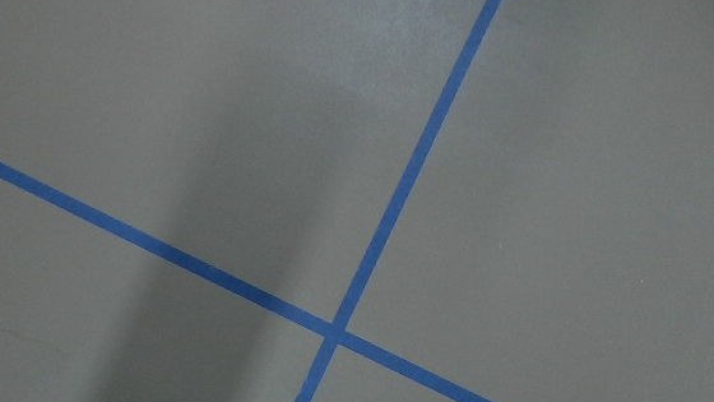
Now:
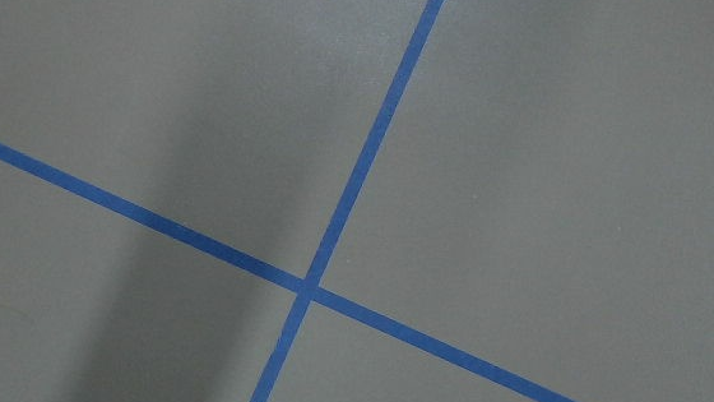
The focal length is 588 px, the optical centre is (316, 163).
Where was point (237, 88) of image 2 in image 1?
[272, 134]
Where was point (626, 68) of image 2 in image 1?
[650, 126]
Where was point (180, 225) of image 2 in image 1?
[213, 265]
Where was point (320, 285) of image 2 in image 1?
[347, 329]
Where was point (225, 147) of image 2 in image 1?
[258, 191]
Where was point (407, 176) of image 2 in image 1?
[434, 225]
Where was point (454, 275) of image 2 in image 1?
[478, 323]
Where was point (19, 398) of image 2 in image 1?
out of view
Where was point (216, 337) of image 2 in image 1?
[244, 377]
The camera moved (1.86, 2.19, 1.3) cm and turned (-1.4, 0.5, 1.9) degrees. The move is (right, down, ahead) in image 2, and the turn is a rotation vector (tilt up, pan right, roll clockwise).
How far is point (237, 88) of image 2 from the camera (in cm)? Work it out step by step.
Same point in image 1: (272, 134)
Lens distortion: small
With the camera's turn undone = (272, 134) rotated by (1.4, -0.5, -1.9) degrees = (266, 121)
Disparity in y = 121 − 88 = 33 px
Pixels from centre = 121 − 163 = -42 px
Depth = (focal length × move down − pixels from centre × move ahead) / disparity = (588 × 2.19 − (-42) × 1.3) / 33 = (1287.72 − (-54.6)) / 33 = 1342.32 / 33 = 40.7 cm
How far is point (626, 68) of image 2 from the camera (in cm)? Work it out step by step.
Same point in image 1: (650, 126)
Lens distortion: small
With the camera's turn undone = (650, 126) rotated by (1.4, -0.5, -1.9) degrees = (642, 101)
Disparity in y = 101 − 68 = 33 px
Pixels from centre = 101 − 163 = -62 px
Depth = (focal length × move down − pixels from centre × move ahead) / disparity = (588 × 2.19 − (-62) × 1.3) / 33 = (1287.72 − (-80.6)) / 33 = 1368.32 / 33 = 41.5 cm
